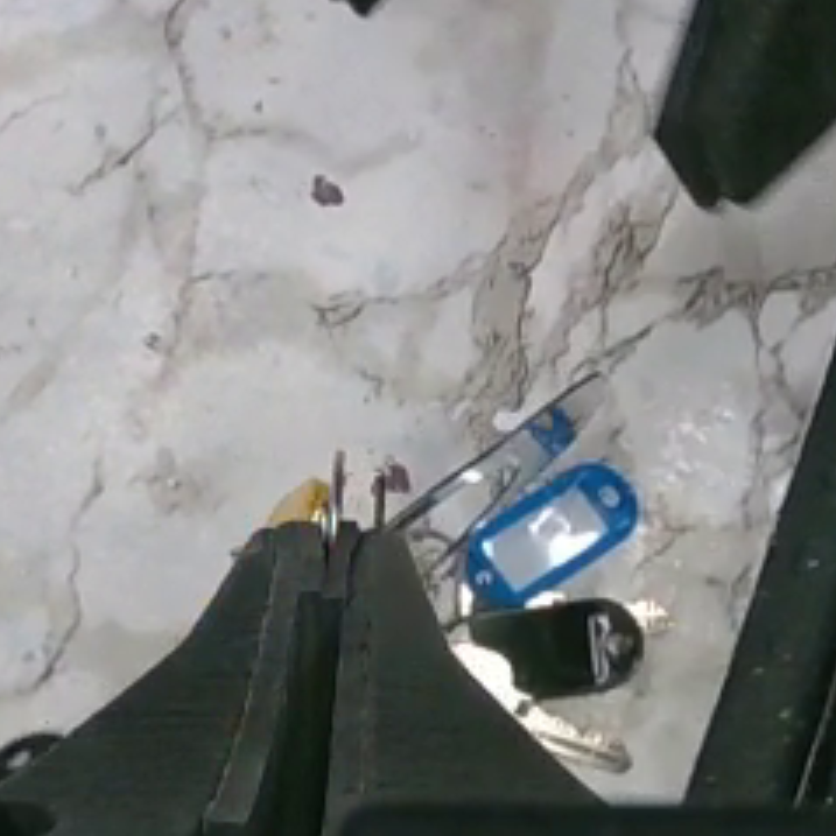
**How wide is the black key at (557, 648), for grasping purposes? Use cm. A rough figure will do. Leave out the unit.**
2

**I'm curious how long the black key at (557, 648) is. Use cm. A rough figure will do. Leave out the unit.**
3

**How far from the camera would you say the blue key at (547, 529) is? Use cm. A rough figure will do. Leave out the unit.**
34

